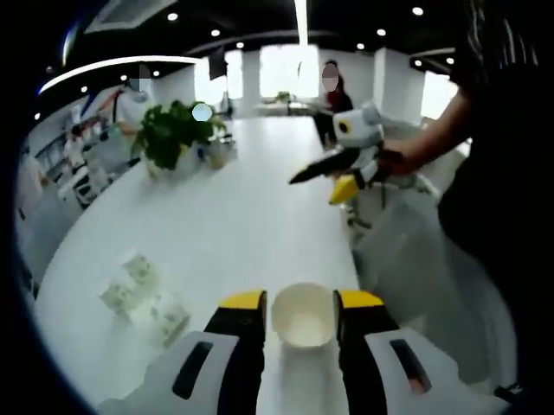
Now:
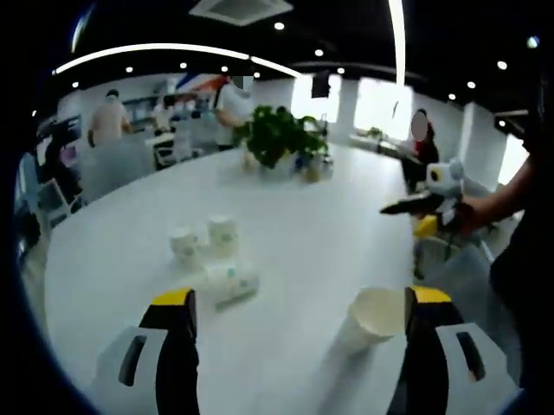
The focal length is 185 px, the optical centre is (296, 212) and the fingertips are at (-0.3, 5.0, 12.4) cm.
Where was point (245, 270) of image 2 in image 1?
[167, 304]
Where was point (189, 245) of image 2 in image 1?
[115, 297]
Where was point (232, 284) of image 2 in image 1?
[160, 323]
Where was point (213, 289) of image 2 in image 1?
[146, 335]
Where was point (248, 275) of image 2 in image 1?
[171, 308]
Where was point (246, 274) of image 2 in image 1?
[169, 308]
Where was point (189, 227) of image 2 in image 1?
[109, 276]
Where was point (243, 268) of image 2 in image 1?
[165, 302]
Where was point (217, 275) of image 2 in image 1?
[144, 320]
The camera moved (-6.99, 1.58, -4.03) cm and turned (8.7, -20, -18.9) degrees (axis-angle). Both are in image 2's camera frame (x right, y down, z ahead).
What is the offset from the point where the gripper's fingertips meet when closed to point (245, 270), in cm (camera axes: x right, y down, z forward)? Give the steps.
Same point in image 1: (167, 304)
Lens distortion: too large to triangulate
Depth ≈ 26.8 cm
Right of the camera ≈ -8.0 cm
Down from the camera ≈ 9.0 cm
Offset = (right, down, depth) - fingertips = (-8.0, 9.0, 26.8) - (-0.3, 5.0, 12.4) = (-7.7, 4.0, 14.4) cm
Between the fingers? no
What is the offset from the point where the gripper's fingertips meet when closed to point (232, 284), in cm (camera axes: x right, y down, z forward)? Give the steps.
Same point in image 1: (160, 323)
Lens distortion: too large to triangulate
Depth ≈ 24.9 cm
Right of the camera ≈ -9.6 cm
Down from the camera ≈ 10.6 cm
Offset = (right, down, depth) - fingertips = (-9.6, 10.6, 24.9) - (-0.3, 5.0, 12.4) = (-9.3, 5.6, 12.5) cm
Between the fingers? no
